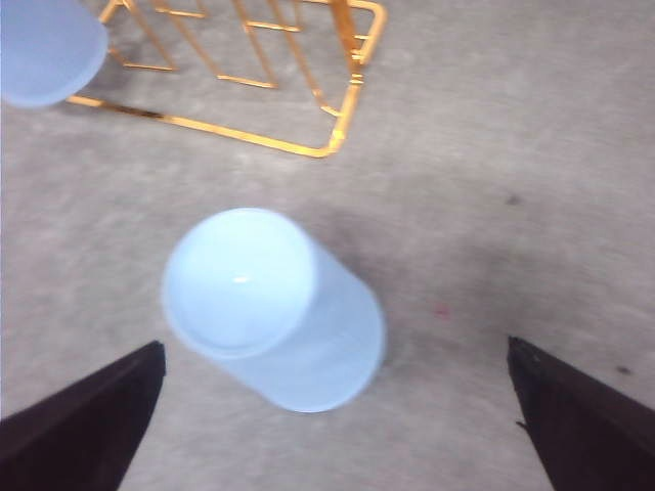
The cup at [270, 306] sits 16 centimeters from the camera.
The spot at [181, 79] sits 35 centimeters from the camera.
The spot at [350, 67] sits 32 centimeters from the camera.
The spot at [138, 417] sits 10 centimeters from the camera.
The spot at [494, 266] sits 26 centimeters from the camera.
The spot at [323, 327] sits 17 centimeters from the camera.
